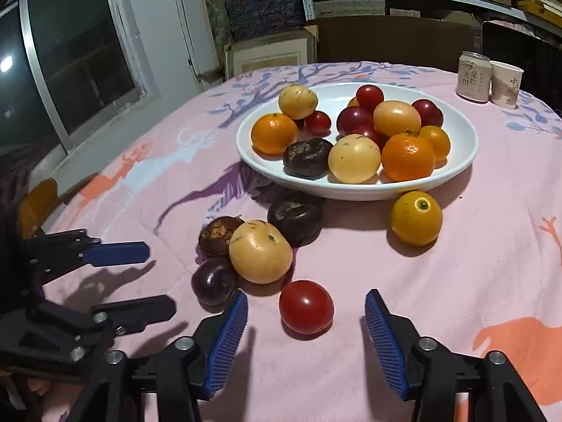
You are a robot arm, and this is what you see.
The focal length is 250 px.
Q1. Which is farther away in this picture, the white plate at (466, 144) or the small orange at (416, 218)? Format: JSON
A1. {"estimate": "white plate"}

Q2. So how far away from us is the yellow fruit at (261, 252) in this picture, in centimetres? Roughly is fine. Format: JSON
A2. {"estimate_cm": 14}

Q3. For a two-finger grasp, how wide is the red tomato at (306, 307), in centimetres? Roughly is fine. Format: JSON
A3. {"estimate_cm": 3}

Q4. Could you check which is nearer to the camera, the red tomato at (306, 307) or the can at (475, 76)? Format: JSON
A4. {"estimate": "red tomato"}

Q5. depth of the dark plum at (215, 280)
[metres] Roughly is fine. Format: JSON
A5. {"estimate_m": 0.15}

